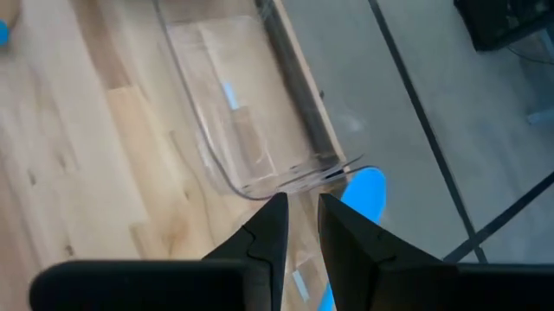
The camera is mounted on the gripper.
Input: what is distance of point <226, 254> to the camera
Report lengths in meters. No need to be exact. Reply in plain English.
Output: Looking through the camera, point <226, 254> is about 0.06 m away.
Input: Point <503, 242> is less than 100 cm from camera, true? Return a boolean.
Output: false
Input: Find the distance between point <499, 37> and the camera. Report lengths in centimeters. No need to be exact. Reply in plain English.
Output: Seen from the camera, point <499, 37> lies at a depth of 203 cm.
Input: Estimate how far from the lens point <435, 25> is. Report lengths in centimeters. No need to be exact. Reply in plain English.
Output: The estimated depth of point <435, 25> from the camera is 204 cm.
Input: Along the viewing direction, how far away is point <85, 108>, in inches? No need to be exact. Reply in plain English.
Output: From where the picture was taken, point <85, 108> is about 12 in away.
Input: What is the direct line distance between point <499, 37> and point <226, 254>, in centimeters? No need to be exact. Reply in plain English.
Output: The real-world distance between point <499, 37> and point <226, 254> is approximately 270 cm.
